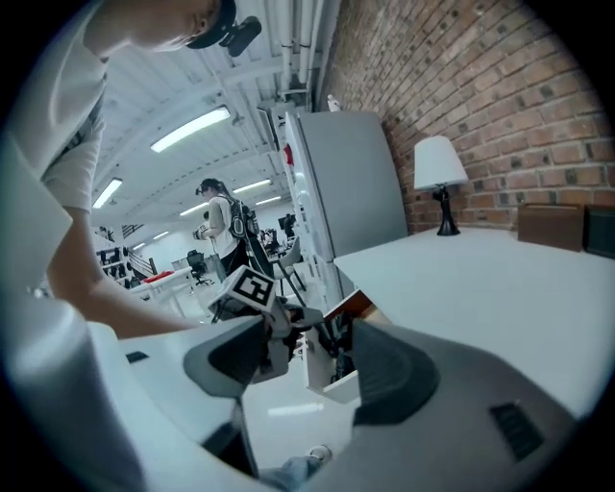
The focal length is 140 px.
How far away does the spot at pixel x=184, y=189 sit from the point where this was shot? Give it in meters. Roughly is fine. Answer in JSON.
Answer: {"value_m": 3.09}
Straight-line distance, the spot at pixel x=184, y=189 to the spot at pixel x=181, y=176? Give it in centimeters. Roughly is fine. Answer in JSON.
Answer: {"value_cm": 41}
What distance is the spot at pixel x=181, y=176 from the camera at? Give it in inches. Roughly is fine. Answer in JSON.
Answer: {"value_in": 110}
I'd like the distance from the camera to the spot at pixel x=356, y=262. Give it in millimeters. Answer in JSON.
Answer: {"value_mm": 464}
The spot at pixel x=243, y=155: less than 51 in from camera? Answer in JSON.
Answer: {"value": false}
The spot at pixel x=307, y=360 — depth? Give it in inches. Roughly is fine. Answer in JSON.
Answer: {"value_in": 13}
